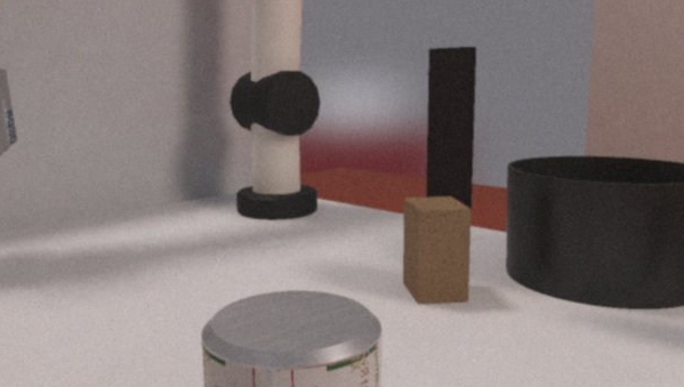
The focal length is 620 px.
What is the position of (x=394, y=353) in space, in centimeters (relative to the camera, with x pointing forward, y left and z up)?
(47.3, -4.0, -12.2)

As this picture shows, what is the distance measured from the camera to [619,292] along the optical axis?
559mm

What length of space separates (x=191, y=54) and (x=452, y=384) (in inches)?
31.17

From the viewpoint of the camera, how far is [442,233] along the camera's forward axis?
56.4 centimetres

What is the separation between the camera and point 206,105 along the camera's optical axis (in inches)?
42.39

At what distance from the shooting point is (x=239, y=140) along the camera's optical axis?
44.83 inches

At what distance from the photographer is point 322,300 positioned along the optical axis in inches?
10.80

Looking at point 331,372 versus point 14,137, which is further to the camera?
point 14,137

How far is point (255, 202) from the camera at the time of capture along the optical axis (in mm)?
919

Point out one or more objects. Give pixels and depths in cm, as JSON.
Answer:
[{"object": "pot", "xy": [622, 225], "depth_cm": 54.6}, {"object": "box", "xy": [436, 249], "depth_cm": 56.6}]

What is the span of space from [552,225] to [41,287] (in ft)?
1.676

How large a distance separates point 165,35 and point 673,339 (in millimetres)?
839

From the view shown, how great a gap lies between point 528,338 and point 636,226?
14.7 centimetres

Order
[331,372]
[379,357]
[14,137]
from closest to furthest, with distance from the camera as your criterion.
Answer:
[331,372], [379,357], [14,137]

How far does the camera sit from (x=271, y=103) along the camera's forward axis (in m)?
0.883

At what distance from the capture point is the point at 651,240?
54.6cm

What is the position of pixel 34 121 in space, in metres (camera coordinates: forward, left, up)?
(0.871, 0.437, 0.102)
